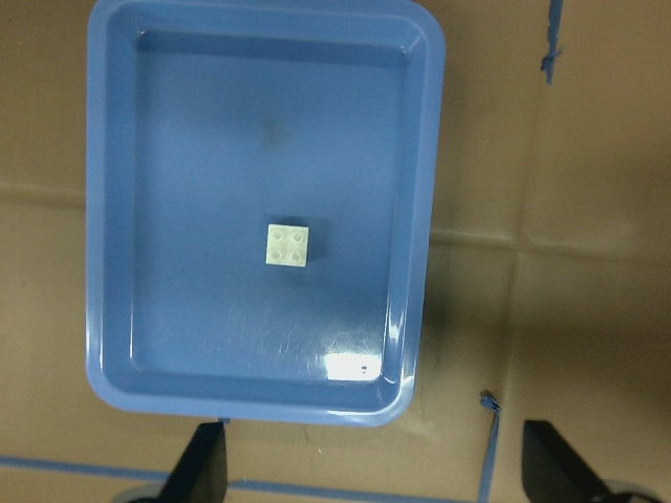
What two moves in the plane at right angles to the fingers would put the TCP in line with the tray at column 101, row 262? I need it in centimeters.

left: 20.1 cm; up: 2.6 cm

Depth reading at the tray at column 101, row 262? I need it in centimeters.

38.5 cm

